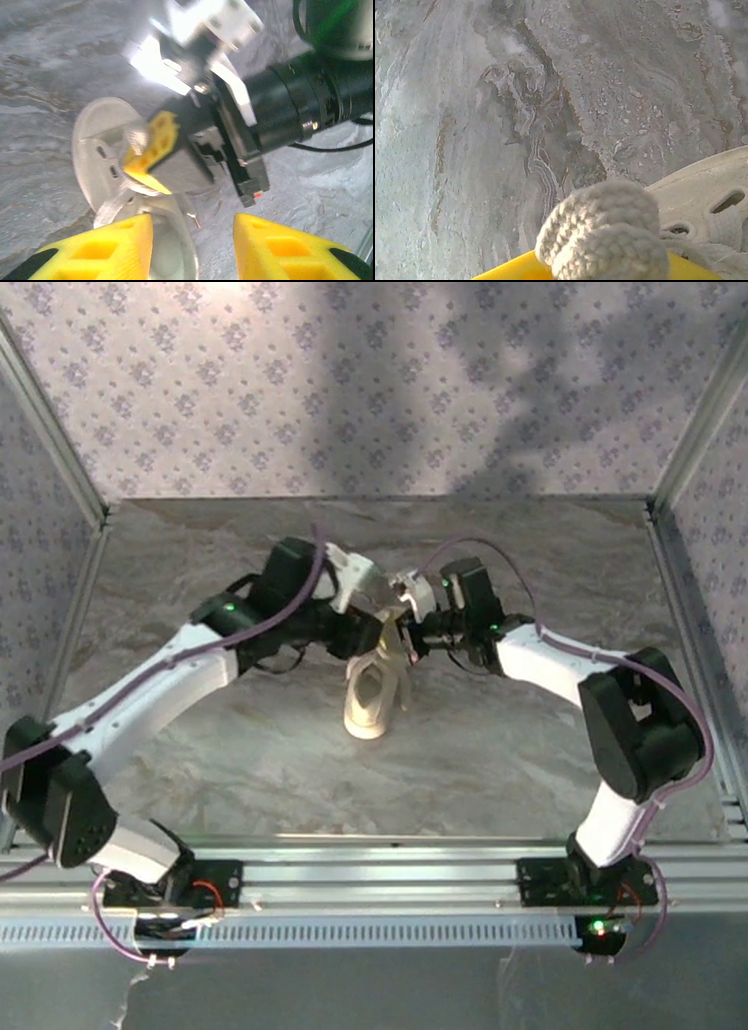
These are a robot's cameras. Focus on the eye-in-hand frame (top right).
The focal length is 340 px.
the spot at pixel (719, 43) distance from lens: 23.5 centimeters.
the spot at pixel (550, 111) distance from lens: 28.2 centimeters.
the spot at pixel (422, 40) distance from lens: 42.9 centimeters.
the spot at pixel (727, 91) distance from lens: 21.7 centimeters.
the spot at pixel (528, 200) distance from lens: 25.4 centimeters.
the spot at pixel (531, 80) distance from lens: 30.8 centimeters.
